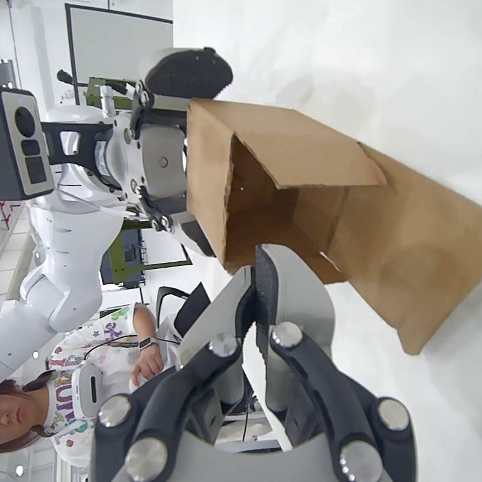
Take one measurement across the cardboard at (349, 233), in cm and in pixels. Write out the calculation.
Real size ≈ 16.9 cm
Edges: (188, 155), (469, 292)
Apparent size = √((469 - 188)² + (292 - 155)²) = 313 px
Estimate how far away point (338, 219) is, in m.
0.183
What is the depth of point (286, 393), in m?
0.083
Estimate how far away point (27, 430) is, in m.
0.705
